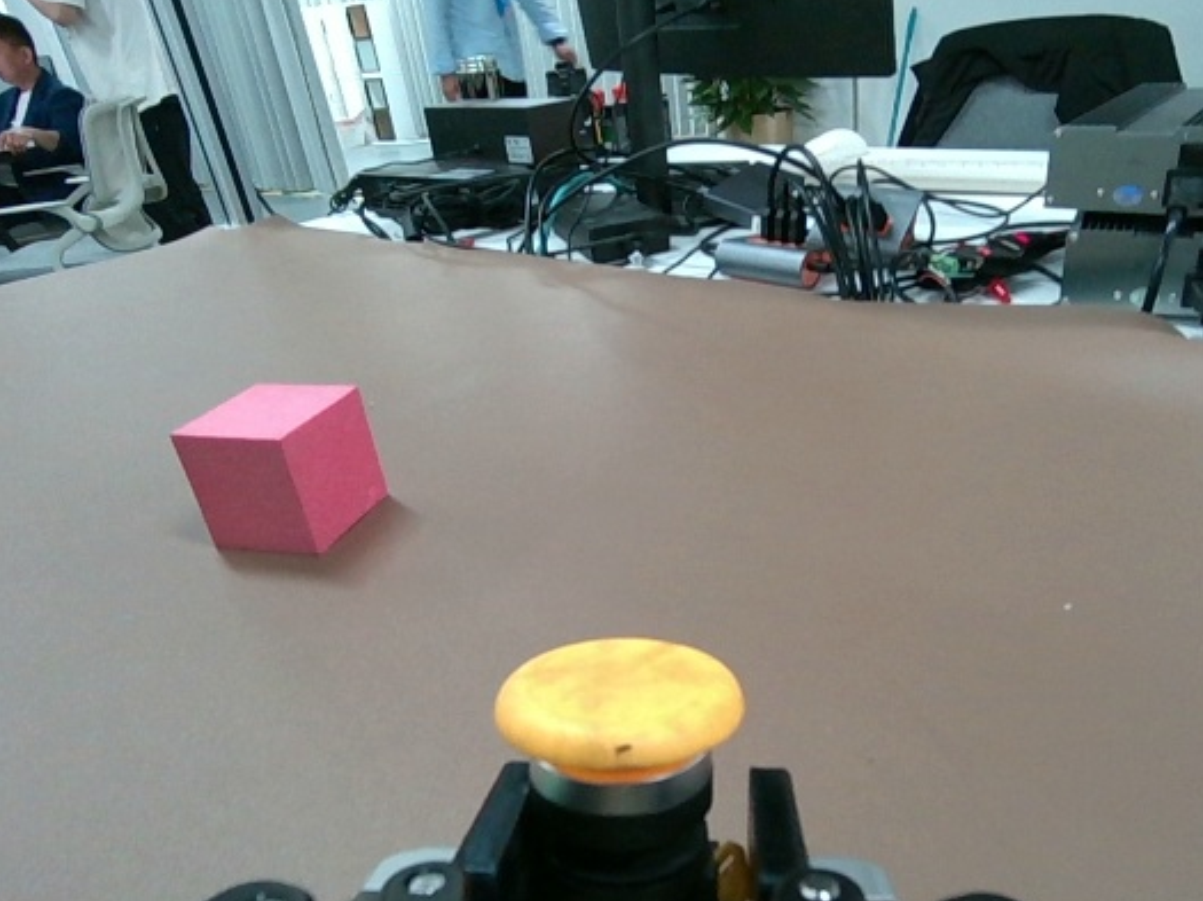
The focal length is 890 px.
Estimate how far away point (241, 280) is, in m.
0.89
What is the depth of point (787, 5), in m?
0.85
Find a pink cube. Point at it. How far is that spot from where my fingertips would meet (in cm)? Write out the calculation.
Where the fingertips would meet: pixel (645, 852), depth ≈ 16.4 cm
Pink cube: pixel (285, 473), depth ≈ 38.0 cm
Ahead = object depth − fingertip depth = 38.0 − 16.4 = 21.6 cm
Right of the fingertips ≈ -16.8 cm
Down from the fingertips ≈ -8.1 cm
Straight-line distance = √(ahead² + right² + down²) = √(21.6² + (-16.8)² + (-8.1)²) = 28.5 cm
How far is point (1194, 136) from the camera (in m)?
0.55
